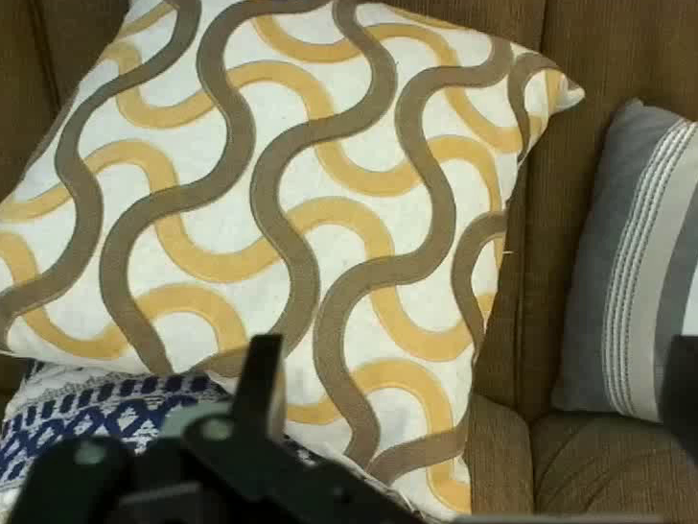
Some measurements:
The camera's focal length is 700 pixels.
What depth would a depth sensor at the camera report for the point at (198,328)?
around 0.490 m

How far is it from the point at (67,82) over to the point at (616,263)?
around 0.628 m

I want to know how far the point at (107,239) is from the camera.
around 0.505 m

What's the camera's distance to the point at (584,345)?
around 0.793 m

